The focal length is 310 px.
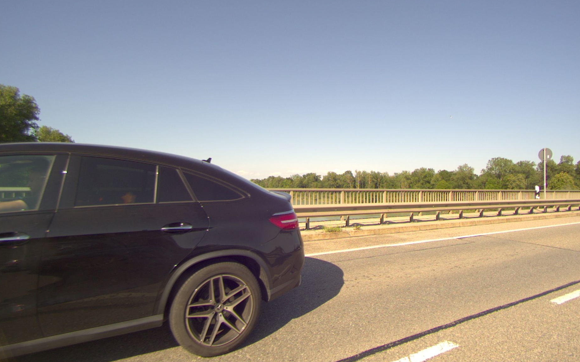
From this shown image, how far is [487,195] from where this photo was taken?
47.0 ft

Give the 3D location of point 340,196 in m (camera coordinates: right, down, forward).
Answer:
(1.63, 0.47, 9.95)

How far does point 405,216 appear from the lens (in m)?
10.6

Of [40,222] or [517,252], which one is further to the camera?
[517,252]

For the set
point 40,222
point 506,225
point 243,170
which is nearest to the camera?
point 40,222

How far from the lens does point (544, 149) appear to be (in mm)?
14403

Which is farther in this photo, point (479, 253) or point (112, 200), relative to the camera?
point (479, 253)

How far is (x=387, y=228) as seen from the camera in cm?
867

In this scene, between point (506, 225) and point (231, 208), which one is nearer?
point (231, 208)

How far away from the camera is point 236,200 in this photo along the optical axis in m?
2.87

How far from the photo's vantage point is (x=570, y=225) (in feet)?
34.1

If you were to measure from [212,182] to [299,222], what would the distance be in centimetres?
94

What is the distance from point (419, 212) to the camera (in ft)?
39.3

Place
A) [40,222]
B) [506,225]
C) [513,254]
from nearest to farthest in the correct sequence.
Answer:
[40,222] < [513,254] < [506,225]

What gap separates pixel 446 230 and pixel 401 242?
8.35 ft

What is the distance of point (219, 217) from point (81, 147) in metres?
1.44

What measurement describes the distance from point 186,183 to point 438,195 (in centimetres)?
1219

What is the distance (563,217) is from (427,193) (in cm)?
582

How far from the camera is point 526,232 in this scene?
880 centimetres

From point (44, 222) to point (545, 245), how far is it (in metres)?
9.21

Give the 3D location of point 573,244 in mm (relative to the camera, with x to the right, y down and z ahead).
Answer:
(6748, 1462, 7217)

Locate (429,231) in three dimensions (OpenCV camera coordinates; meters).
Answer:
(3.98, 1.38, 8.74)

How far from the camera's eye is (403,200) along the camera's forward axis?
11.5 m
